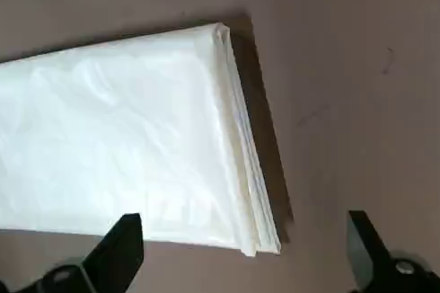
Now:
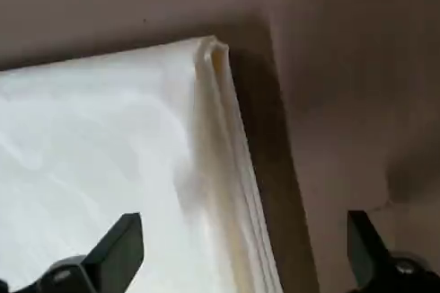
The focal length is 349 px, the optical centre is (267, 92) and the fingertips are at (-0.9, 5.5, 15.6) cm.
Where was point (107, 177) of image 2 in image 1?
[160, 107]
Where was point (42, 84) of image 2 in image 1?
[124, 49]
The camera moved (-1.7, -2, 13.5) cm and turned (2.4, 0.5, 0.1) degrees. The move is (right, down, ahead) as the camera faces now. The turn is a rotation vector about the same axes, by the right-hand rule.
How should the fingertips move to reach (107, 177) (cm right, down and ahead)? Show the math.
Same point in image 1: (160, 107)
Lens distortion: small
Without the rotation = (160, 107) rotated by (-2.4, -0.5, -0.1) degrees = (156, 122)
Disparity in y = 122 - 177 = -55 px
Pixels from centre = 122 - 92 = 30 px
Depth = (focal length * move down - pixels from centre * move ahead) / disparity = (349 * (-2) - 30 * 13.5) / (-55) = (-698 - 405) / (-55) = -1103 / (-55) = 20.1 cm
Right of the camera = (x - centre x) * depth / focal length = (107 - 267) * 20.1 / 349 = -9.2 cm
Down from the camera = (y - centre y) * depth / focal length = (177 - 92) * 20.1 / 349 = 4.9 cm
Offset = (right, down, depth) - fingertips = (-9.2, 4.9, 20.1) - (-0.9, 5.5, 15.6) = (-8.3, -0.6, 4.5) cm
Is that point where the fingertips would close? no
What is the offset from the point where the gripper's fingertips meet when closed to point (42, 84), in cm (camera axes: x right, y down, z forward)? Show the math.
Same point in image 1: (124, 49)
Lens distortion: small
Without the rotation = (124, 49) rotated by (-2.4, -0.5, -0.1) degrees = (121, 64)
Disparity in x = 121 - 42 = 79 px
Pixels from centre = 121 - 267 = -146 px
Depth = (focal length * move right - pixels from centre * move ahead) / disparity = (349 * (-1.7) - (-146) * 13.5) / 79 = (-593.3 - (-1971)) / 79 = 1377.7 / 79 = 17.4 cm
Right of the camera = (x - centre x) * depth / focal length = (42 - 267) * 17.4 / 349 = -11.2 cm
Down from the camera = (y - centre y) * depth / focal length = (84 - 92) * 17.4 / 349 = -0.4 cm
Offset = (right, down, depth) - fingertips = (-11.2, -0.4, 17.4) - (-0.9, 5.5, 15.6) = (-10.3, -5.9, 1.8) cm
Is that point where the fingertips would close? no
